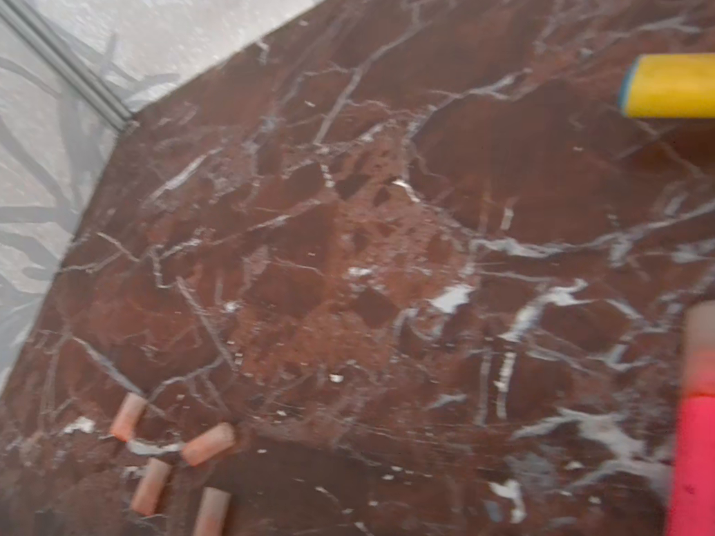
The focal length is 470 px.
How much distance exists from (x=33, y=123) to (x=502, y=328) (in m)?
0.713

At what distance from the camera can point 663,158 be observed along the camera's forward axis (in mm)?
277

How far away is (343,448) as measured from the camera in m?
0.262

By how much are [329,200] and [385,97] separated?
0.095 m

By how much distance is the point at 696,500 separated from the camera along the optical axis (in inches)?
7.35

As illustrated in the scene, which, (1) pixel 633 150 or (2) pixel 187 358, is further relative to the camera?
(2) pixel 187 358

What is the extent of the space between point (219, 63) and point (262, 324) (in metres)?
0.431

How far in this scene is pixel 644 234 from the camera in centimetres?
26.0

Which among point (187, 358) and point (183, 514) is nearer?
point (183, 514)

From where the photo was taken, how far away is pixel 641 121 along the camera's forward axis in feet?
0.963

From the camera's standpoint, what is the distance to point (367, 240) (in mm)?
338

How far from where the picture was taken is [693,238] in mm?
250

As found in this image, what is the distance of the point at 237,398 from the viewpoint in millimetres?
314

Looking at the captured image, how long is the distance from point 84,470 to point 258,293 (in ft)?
0.695

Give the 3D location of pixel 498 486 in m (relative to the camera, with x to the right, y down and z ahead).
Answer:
(0.061, 0.093, 0.223)

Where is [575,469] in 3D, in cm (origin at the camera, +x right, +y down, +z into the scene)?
(8.8, 8.0, 21.6)

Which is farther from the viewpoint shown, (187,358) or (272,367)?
(187,358)

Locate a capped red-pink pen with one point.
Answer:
(696, 518)
